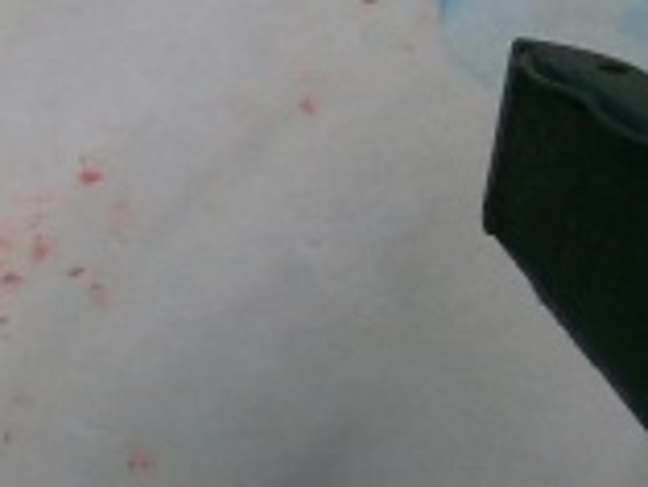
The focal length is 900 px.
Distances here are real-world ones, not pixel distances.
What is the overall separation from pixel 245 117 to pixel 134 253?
36 millimetres

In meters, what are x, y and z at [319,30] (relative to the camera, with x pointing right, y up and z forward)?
(-0.001, 0.044, 0.187)

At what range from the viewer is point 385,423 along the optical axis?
0.494 feet

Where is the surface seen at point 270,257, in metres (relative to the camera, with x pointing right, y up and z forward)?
(-0.010, -0.002, 0.165)

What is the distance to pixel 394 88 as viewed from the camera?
0.588 feet

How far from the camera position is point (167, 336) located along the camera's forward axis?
160 millimetres

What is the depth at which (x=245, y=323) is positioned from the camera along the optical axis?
6.29 inches

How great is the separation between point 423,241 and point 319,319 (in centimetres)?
2.3

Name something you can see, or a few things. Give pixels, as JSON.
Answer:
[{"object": "faint blue ring stain", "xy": [567, 6]}]

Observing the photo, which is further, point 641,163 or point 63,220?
point 63,220

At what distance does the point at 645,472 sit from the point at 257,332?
0.061m

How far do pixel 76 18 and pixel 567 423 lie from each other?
0.424 feet

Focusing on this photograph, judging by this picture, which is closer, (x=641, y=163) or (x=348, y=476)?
(x=641, y=163)

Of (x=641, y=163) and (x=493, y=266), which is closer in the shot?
(x=641, y=163)

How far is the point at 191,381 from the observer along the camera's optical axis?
156mm

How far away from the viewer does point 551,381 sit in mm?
152

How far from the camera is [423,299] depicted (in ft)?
0.523

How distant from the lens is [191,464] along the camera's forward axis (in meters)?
0.150
